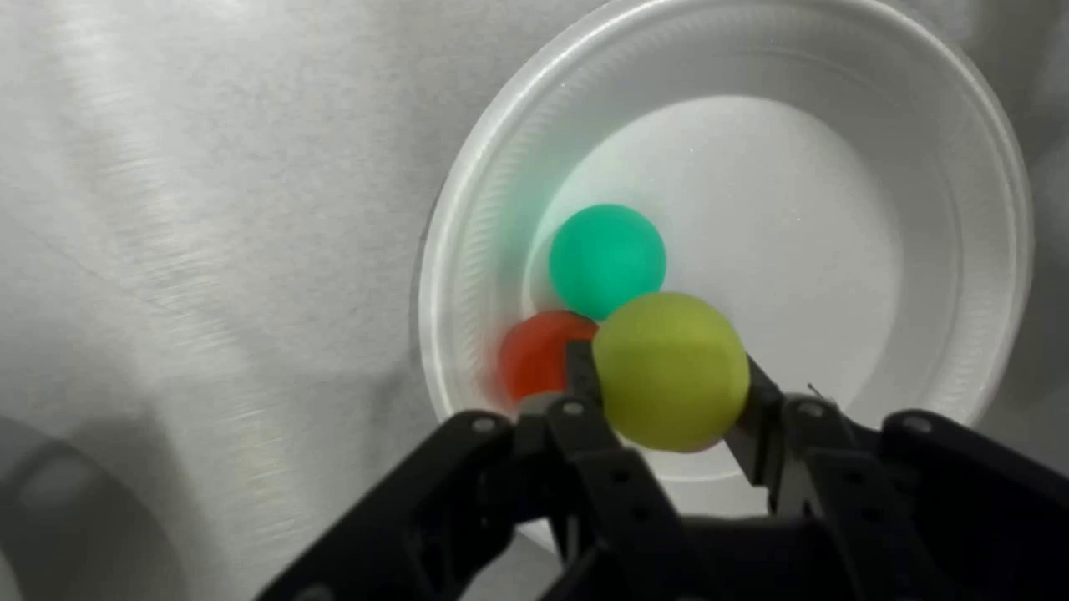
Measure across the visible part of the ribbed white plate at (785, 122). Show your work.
Real span: about 21.6 cm
Opposite edges: (437, 205), (1030, 215)
Span in pixels = sqrt((1030 - 437)^2 + (215 - 205)^2) = 593 px
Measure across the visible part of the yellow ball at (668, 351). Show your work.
Real span: about 4.2 cm
Opposite edges: (657, 293), (689, 451)
Span in pixels = sqrt((689 - 657)^2 + (451 - 293)^2) = 161 px
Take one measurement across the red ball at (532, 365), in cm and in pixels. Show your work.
Real span: about 3.5 cm
Opposite edges: (514, 399), (563, 310)
Span in pixels = sqrt((563 - 514)^2 + (399 - 310)^2) = 102 px
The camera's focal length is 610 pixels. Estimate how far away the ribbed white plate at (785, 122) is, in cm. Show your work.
Distance from the camera = focal length * real span / span in pixels = 610 * 21.6 / 593 = 22.2 cm
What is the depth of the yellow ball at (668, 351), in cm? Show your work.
Distance from the camera = focal length * real span / span in pixels = 610 * 4.2 / 161 = 15.9 cm
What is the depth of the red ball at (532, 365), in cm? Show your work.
Distance from the camera = focal length * real span / span in pixels = 610 * 3.5 / 102 = 20.9 cm
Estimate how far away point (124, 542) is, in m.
0.23
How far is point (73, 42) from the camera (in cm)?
18.8
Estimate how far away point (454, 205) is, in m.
0.20
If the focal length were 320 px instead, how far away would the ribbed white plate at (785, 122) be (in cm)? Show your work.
Distance from the camera = focal length * real span / span in pixels = 320 * 21.6 / 593 = 11.7 cm
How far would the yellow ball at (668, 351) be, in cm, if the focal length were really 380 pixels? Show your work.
Distance from the camera = focal length * real span / span in pixels = 380 * 4.2 / 161 = 9.9 cm
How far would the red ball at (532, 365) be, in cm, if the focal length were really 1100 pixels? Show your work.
Distance from the camera = focal length * real span / span in pixels = 1100 * 3.5 / 102 = 37.7 cm
